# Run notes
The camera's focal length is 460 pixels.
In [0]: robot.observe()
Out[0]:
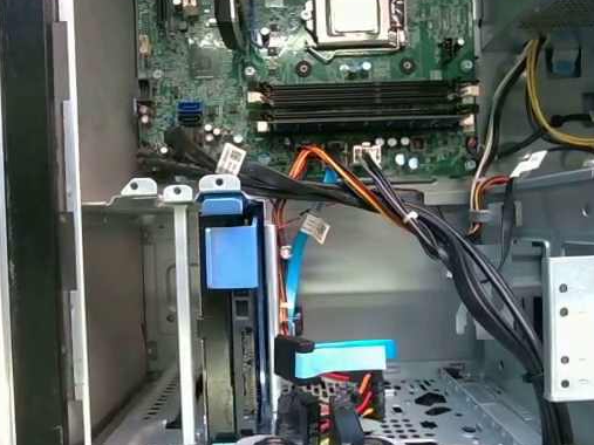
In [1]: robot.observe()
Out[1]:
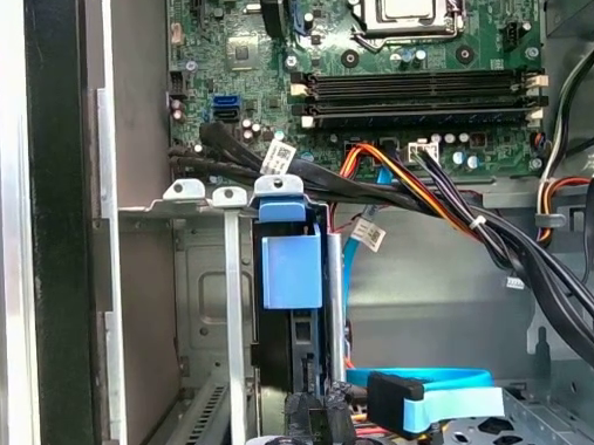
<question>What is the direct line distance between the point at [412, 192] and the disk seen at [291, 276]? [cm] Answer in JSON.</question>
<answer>{"result_cm": 11.7}</answer>
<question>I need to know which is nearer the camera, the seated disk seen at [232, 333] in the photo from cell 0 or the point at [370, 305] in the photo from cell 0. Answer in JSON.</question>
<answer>{"result": "seated disk seen at [232, 333] in the photo from cell 0"}</answer>
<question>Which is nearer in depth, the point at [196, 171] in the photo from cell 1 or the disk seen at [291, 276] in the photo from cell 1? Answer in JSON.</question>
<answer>{"result": "disk seen at [291, 276] in the photo from cell 1"}</answer>
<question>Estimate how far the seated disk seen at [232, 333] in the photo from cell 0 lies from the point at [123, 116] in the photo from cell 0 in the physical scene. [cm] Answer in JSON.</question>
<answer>{"result_cm": 17.5}</answer>
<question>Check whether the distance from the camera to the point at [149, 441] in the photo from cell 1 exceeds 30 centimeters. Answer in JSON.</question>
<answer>{"result": false}</answer>
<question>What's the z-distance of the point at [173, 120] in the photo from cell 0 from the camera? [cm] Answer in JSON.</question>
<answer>{"result_cm": 33.3}</answer>
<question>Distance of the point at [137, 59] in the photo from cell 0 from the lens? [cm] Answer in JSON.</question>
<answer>{"result_cm": 33.4}</answer>
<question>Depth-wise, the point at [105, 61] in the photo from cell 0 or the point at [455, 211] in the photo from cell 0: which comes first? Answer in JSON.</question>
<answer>{"result": "point at [105, 61] in the photo from cell 0"}</answer>
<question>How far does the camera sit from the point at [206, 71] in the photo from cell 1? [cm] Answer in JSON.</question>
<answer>{"result_cm": 30.7}</answer>
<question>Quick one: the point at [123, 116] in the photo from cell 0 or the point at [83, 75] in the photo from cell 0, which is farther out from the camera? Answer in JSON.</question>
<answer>{"result": "point at [123, 116] in the photo from cell 0"}</answer>
